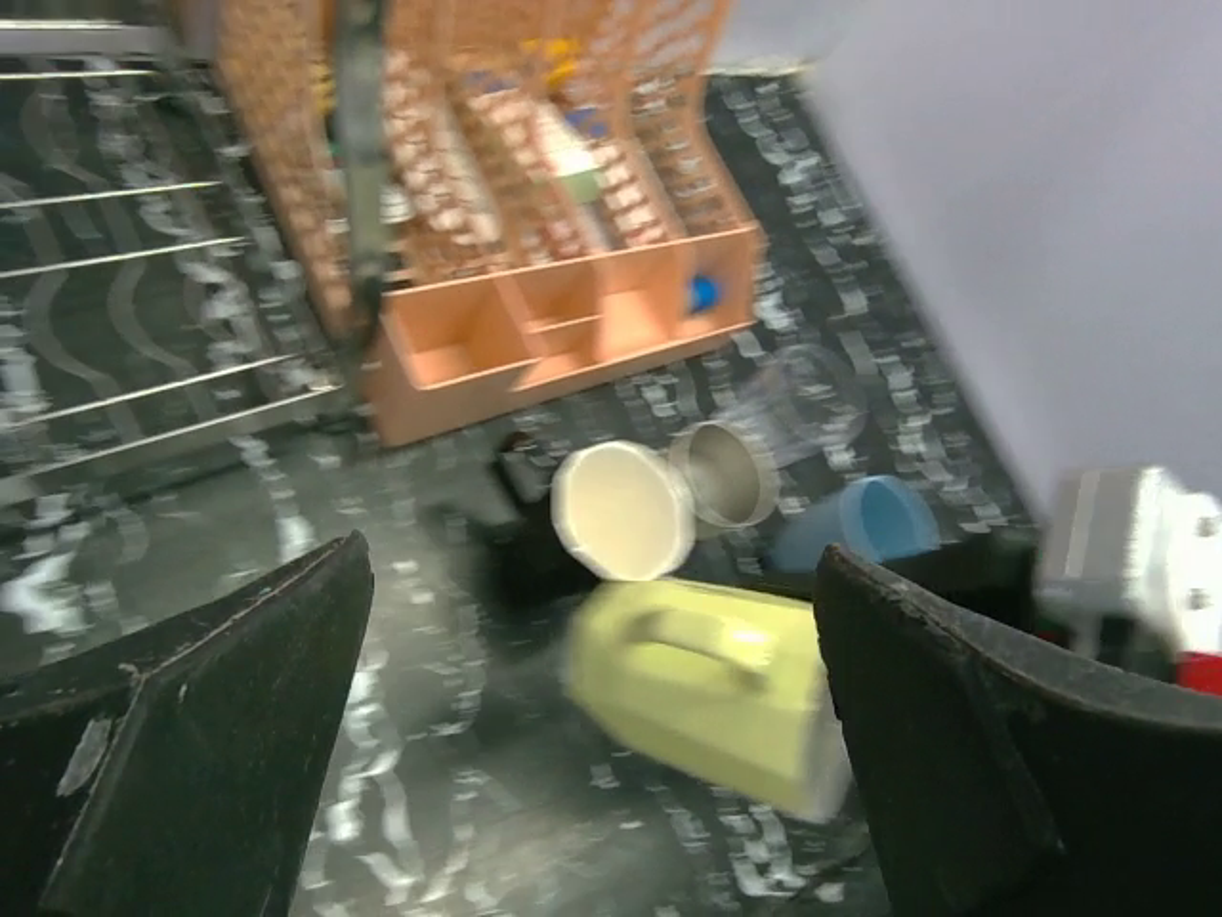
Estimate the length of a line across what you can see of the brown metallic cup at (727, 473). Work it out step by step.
Real size: about 8.0 cm
Endpoints: (701, 423), (754, 525)
Size in the image = sqrt((754 - 701)^2 + (525 - 423)^2) = 115 px
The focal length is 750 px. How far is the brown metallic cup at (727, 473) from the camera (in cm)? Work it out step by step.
Depth = focal length * real size / size in the image = 750 * 8.0 / 115 = 52.2 cm
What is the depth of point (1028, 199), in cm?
77.2
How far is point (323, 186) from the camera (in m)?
0.451
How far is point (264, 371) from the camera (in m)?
0.473
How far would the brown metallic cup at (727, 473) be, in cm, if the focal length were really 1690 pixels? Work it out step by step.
Depth = focal length * real size / size in the image = 1690 * 8.0 / 115 = 117.6 cm
